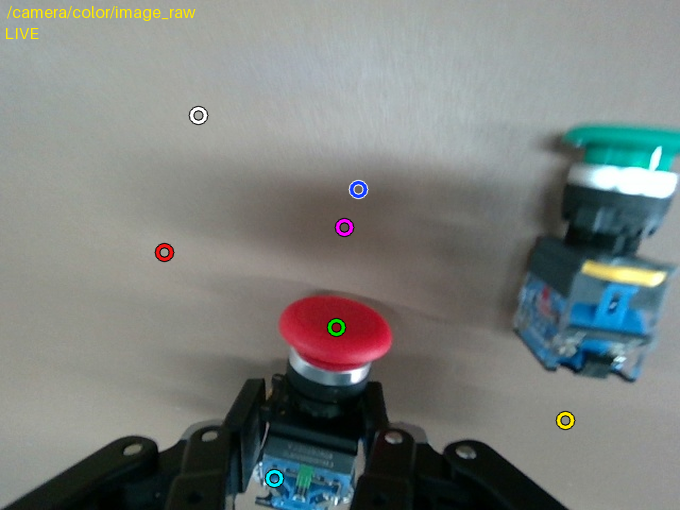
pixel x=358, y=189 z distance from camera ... 6.2 in
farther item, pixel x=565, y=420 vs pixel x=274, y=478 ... pixel x=565, y=420
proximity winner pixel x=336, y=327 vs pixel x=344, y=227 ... pixel x=336, y=327
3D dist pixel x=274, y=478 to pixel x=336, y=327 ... 2.4 in
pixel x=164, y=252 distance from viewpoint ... 6.8 in
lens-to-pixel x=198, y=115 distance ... 6.2 in
